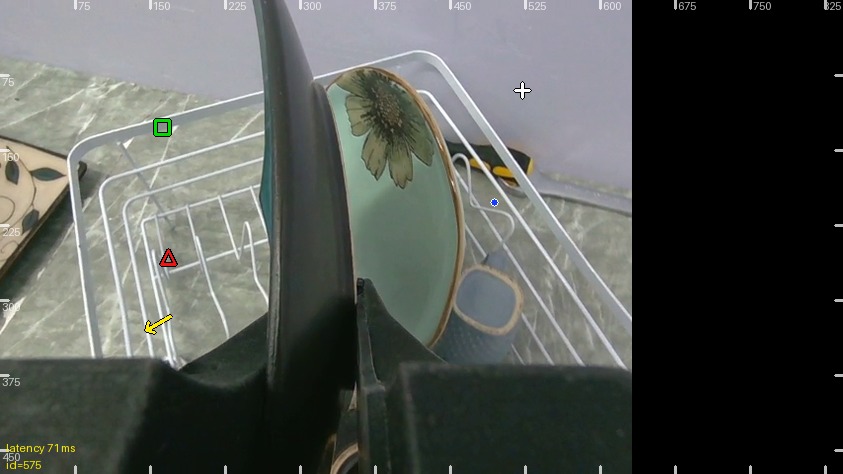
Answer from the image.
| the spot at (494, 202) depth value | 42.1 cm |
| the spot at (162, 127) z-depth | 34.0 cm |
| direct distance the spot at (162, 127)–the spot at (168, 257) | 12.6 cm |
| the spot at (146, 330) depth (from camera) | 37.2 cm |
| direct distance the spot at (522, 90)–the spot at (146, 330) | 39.2 cm |
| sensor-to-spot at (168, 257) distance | 41.0 cm |
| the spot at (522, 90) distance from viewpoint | 37.4 cm |
